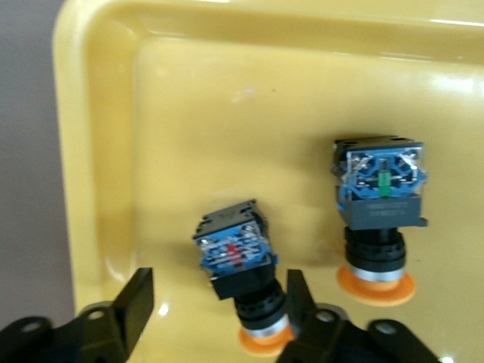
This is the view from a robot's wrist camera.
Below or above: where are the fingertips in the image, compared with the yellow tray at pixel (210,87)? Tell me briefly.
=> The fingertips appear below the yellow tray at pixel (210,87) in the image.
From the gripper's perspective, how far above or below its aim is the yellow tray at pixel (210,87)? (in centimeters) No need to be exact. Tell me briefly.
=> Moving 10 cm up aligns it.
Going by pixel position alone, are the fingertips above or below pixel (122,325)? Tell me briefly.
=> The fingertips appear above pixel (122,325) in the camera image.
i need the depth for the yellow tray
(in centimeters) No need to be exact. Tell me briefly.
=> 16 cm or so.
